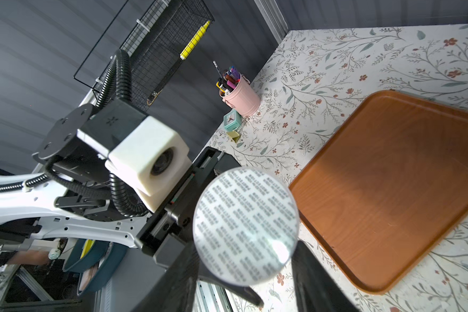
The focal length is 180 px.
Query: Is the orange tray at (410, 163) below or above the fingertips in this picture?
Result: above
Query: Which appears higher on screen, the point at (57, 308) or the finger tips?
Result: the finger tips
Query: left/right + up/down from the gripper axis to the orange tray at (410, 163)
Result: 27.0 cm right / 6.5 cm down
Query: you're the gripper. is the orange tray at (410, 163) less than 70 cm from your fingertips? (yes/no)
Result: yes
